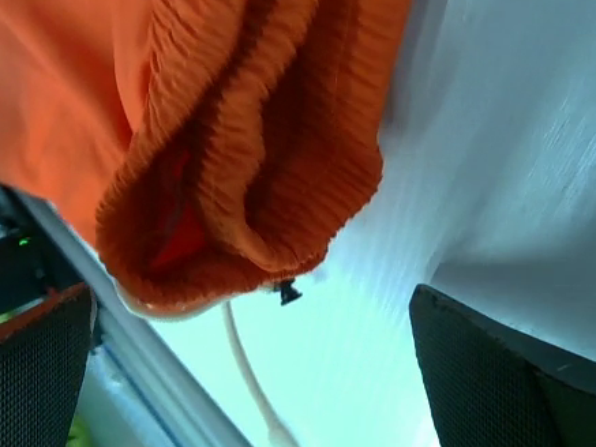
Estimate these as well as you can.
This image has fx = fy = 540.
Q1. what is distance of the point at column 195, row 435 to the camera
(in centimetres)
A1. 36.1 cm

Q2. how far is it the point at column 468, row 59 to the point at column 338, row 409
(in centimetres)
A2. 15.5 cm

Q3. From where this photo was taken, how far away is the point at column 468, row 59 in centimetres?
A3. 12.8 cm

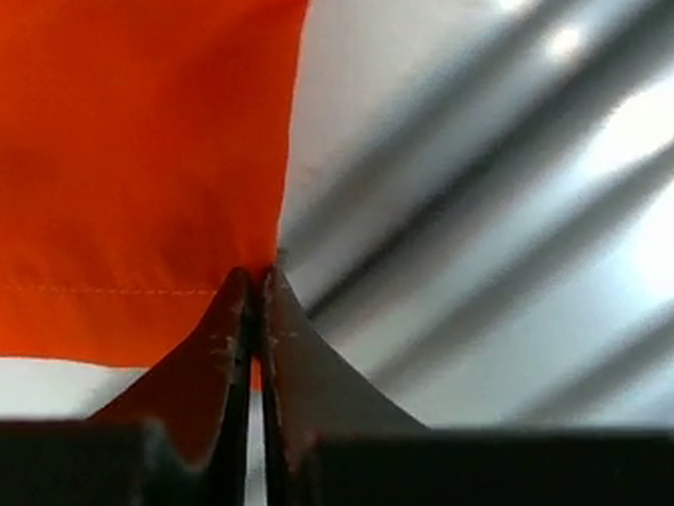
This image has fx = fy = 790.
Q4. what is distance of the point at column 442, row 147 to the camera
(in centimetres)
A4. 15.8 cm

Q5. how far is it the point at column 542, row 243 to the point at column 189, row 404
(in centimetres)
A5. 10.0 cm

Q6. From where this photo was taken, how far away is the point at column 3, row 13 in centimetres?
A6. 14.7 cm

